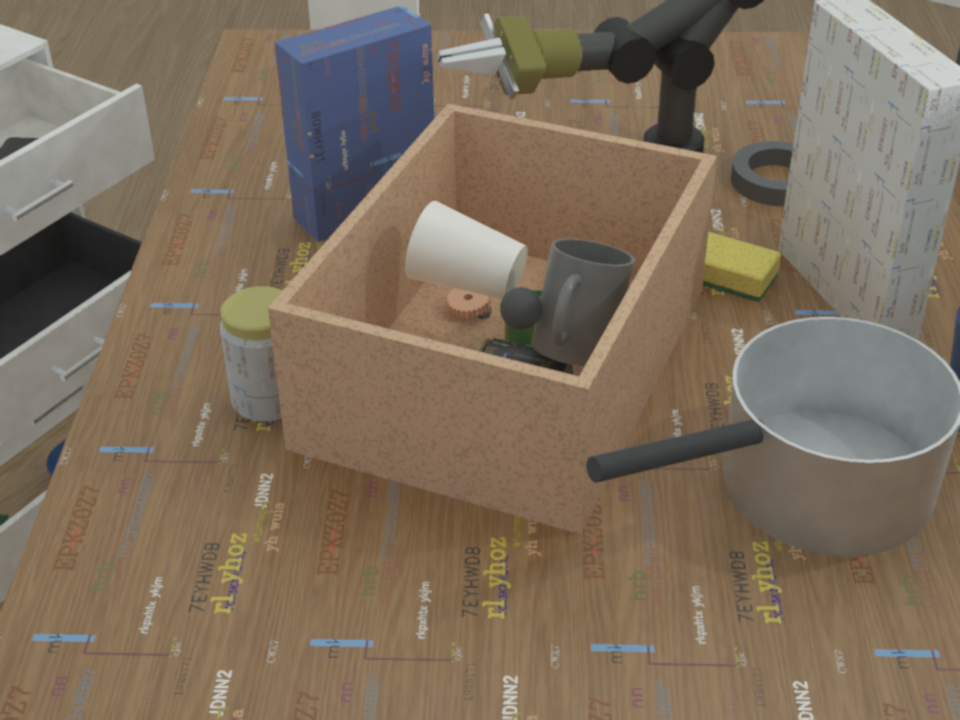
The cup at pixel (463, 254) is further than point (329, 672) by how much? 0.22 m
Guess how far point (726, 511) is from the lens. 1.30 m
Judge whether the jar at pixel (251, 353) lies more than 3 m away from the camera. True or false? False
